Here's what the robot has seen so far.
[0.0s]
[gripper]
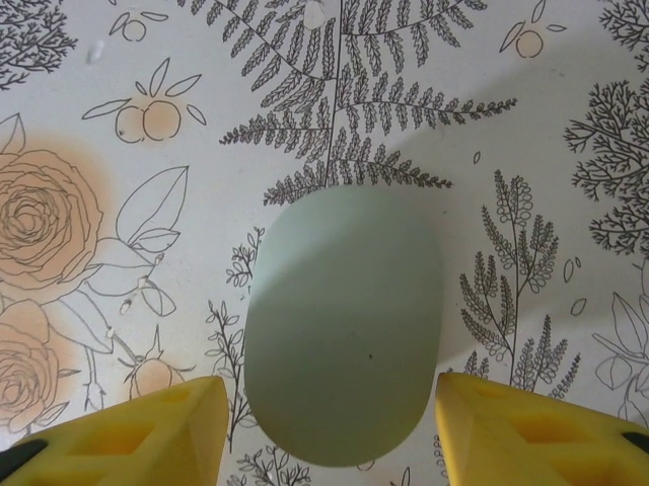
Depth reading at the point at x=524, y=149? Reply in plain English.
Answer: That's 10.6 centimetres.
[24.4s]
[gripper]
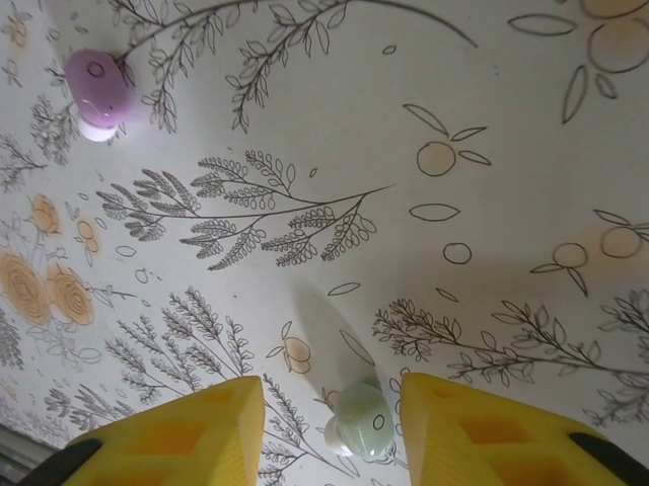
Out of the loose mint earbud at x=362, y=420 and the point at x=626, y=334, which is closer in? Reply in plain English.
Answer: Should be the point at x=626, y=334.
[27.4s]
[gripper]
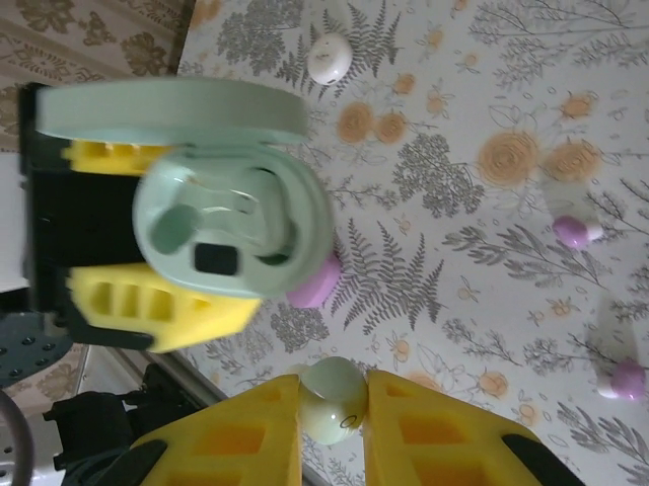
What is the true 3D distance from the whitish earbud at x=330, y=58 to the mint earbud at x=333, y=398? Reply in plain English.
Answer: They're about 36.2 centimetres apart.
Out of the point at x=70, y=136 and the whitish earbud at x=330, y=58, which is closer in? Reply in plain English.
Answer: The point at x=70, y=136, I think.
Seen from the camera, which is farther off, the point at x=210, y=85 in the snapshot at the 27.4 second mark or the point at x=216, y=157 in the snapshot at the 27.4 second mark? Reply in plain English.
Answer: The point at x=216, y=157 in the snapshot at the 27.4 second mark lies farther out.
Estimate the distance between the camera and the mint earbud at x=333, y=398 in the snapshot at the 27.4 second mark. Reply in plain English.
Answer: 8.2 centimetres.
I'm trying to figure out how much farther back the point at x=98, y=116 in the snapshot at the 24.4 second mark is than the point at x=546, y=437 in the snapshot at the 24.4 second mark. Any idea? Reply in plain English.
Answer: I'd say 5.4 centimetres.
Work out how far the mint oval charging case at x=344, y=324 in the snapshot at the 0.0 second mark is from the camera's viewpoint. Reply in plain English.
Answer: I'd say 7.9 centimetres.
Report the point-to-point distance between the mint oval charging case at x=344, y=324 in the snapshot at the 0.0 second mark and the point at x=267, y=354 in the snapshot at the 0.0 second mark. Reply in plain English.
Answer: Roughly 1.7 centimetres in a straight line.
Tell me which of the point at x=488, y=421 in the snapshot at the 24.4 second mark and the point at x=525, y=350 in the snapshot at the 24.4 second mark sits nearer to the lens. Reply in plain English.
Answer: The point at x=488, y=421 in the snapshot at the 24.4 second mark is nearer.
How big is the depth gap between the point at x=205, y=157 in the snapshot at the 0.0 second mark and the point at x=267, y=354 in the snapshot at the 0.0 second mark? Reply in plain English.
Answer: by 2.5 centimetres
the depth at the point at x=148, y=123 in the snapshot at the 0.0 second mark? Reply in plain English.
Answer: 10.4 centimetres.
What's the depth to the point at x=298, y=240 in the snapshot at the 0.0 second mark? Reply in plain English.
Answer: 8.1 centimetres, roughly.
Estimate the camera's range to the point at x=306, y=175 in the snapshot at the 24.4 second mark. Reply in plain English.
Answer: About 10.4 centimetres.
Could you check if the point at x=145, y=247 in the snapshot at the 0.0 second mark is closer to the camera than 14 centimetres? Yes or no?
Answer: yes
